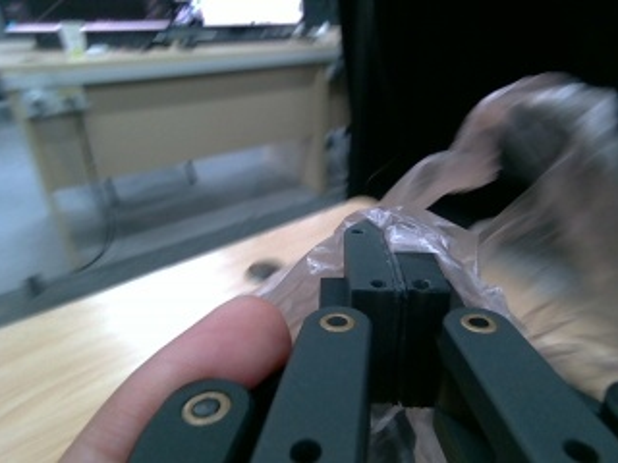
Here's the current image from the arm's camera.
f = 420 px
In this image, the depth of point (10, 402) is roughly 1.3 ft.
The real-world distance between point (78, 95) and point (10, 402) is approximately 4.1 ft.
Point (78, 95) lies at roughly 4.6 ft from the camera.
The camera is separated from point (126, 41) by 5.4 ft.
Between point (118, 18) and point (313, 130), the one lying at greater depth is point (313, 130).
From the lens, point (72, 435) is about 1.2 ft away.
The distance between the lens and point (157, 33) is 5.7 ft.
